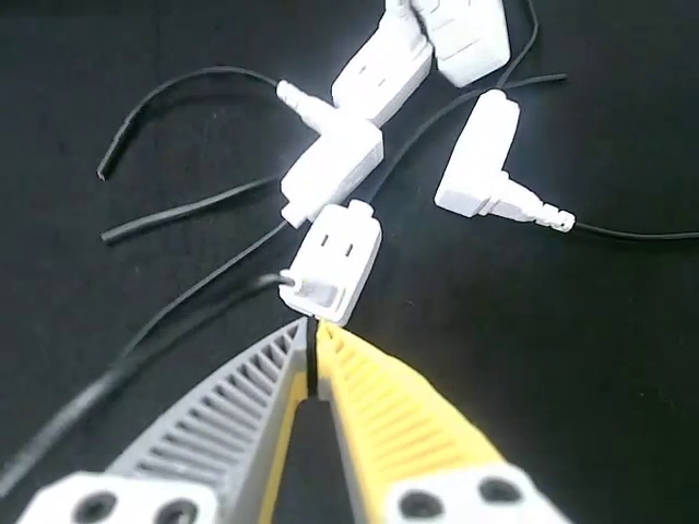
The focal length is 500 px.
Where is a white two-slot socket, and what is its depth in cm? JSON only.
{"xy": [331, 257], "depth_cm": 20.9}
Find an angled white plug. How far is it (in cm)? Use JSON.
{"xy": [481, 165], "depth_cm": 21.0}
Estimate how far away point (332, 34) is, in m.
0.268
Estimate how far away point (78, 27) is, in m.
0.285
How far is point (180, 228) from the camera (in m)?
0.241
